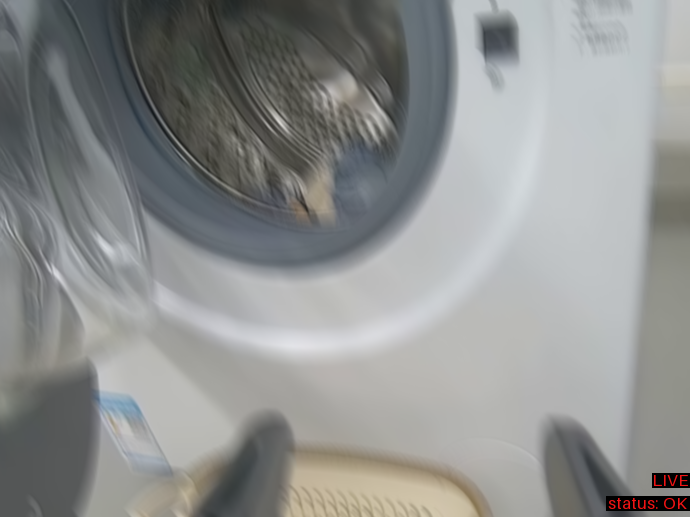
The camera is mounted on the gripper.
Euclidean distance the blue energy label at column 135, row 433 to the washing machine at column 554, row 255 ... 54.2 centimetres
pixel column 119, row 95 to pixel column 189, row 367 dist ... 25.9 centimetres
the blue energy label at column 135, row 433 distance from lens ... 74.8 centimetres
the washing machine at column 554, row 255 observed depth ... 45.0 centimetres
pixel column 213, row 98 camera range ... 88.0 centimetres
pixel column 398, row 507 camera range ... 55.2 centimetres
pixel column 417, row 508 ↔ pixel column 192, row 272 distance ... 30.5 centimetres
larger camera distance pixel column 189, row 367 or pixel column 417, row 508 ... pixel column 189, row 367
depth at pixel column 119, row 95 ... 60.4 centimetres
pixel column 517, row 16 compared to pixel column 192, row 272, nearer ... pixel column 517, row 16
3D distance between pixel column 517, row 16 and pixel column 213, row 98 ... 54.2 centimetres
